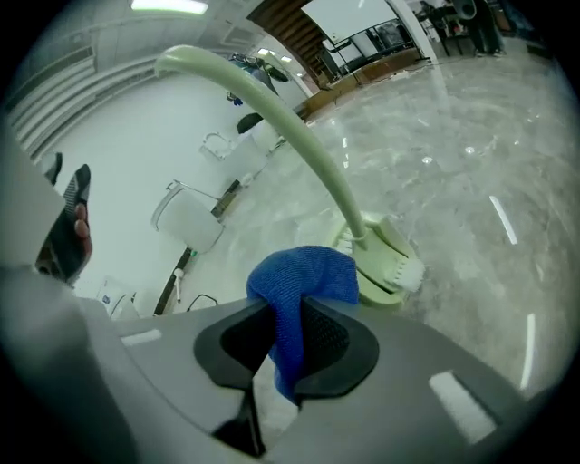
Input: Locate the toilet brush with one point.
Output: <381, 263>
